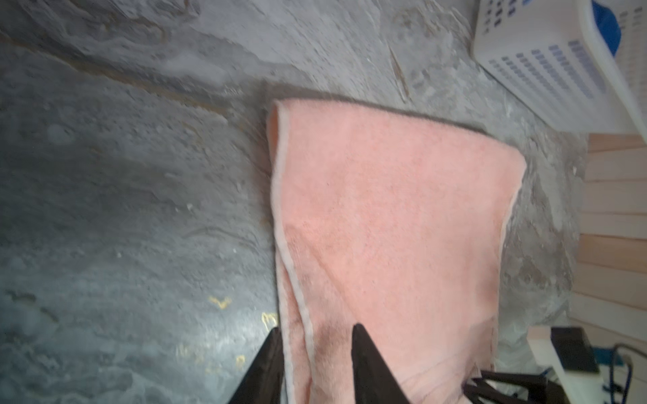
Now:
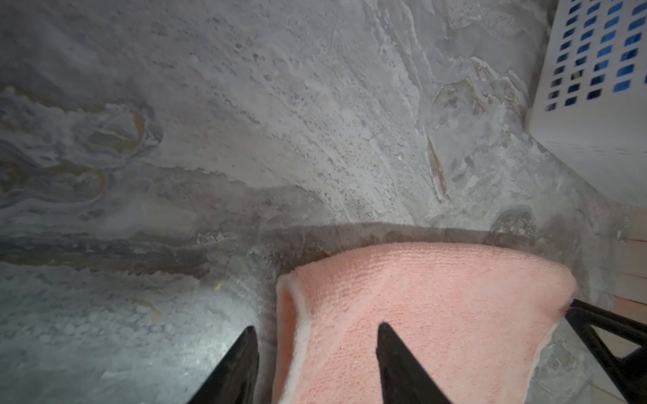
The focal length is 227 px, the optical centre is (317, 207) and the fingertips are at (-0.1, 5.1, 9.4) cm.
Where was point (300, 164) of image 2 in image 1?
[294, 49]
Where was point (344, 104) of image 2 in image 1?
[323, 11]
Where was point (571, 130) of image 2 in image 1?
[501, 42]
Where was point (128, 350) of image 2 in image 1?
[181, 160]
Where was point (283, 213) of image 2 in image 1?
[284, 83]
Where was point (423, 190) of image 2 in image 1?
[390, 89]
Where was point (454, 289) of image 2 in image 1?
[414, 155]
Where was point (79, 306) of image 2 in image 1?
[150, 119]
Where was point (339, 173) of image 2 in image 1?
[322, 62]
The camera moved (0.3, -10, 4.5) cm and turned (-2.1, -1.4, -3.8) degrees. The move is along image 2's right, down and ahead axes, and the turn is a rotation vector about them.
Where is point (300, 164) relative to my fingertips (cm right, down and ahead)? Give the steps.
Match in image 1: (294, 49)
Lens distortion: small, but non-square pixels can throw off triangulation
Estimated depth ≈ 12.8 cm
Right of the camera = (x - centre x) × depth / focal length = (300 - 317) × 12.8 / 227 = -1.0 cm
Down from the camera = (y - centre y) × depth / focal length = (164 - 207) × 12.8 / 227 = -2.4 cm
From the fingertips = (right, down, depth) - fingertips = (-1.0, -2.4, 12.8) - (-0.1, 5.1, 9.4) = (-0.9, -7.5, 3.4) cm
Would the fingertips close on that exact spot? no
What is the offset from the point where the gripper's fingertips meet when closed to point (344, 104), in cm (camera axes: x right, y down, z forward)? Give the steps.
Match in image 1: (323, 11)
Lens distortion: small, but non-square pixels can throw off triangulation
Estimated depth ≈ 13.6 cm
Right of the camera ≈ 1.6 cm
Down from the camera ≈ -5.8 cm
From the fingertips = (right, down, depth) - fingertips = (1.6, -5.8, 13.6) - (-0.1, 5.1, 9.4) = (1.7, -10.9, 4.2) cm
Would the fingertips close on that exact spot? no
